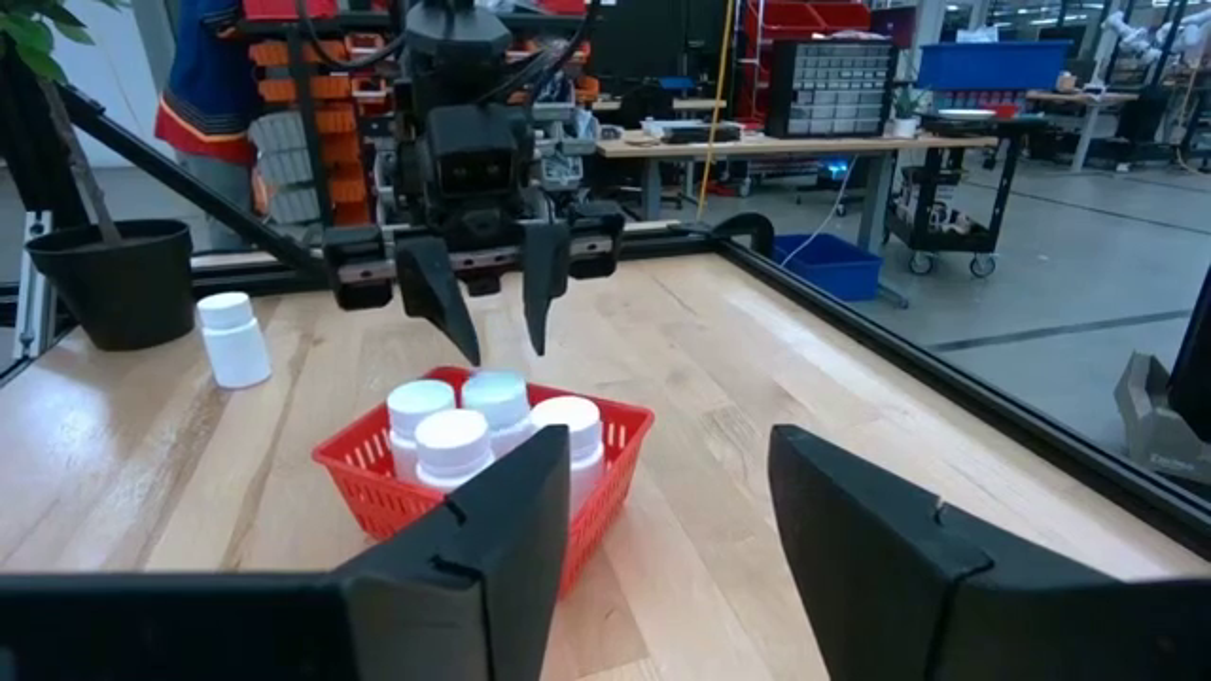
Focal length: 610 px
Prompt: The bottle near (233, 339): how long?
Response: ~7.7 centimeters

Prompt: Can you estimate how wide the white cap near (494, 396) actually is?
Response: ~3.5 centimeters

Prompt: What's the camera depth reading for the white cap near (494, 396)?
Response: ~33.5 centimeters

